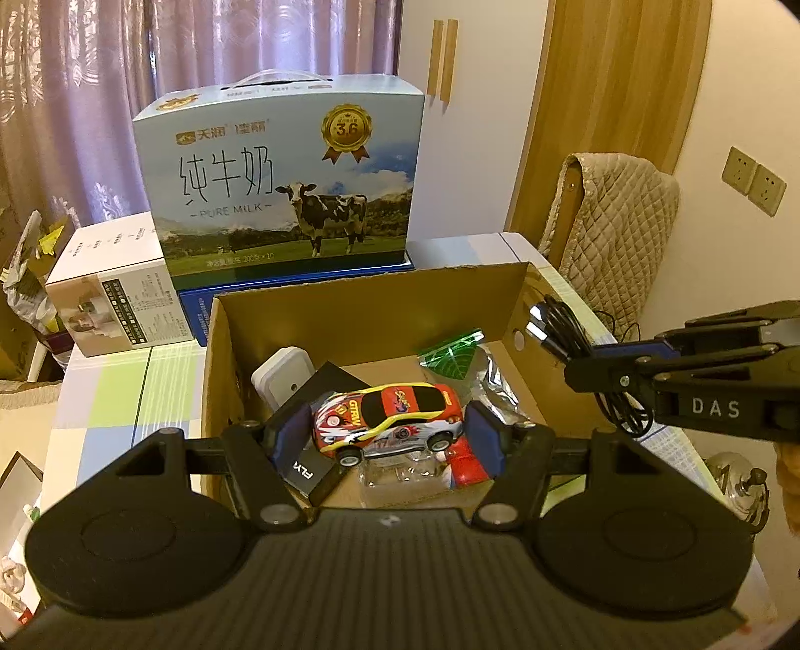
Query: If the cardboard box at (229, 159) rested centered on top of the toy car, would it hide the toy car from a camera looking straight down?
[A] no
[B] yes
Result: B
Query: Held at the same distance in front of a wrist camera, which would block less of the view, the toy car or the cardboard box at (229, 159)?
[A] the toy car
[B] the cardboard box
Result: A
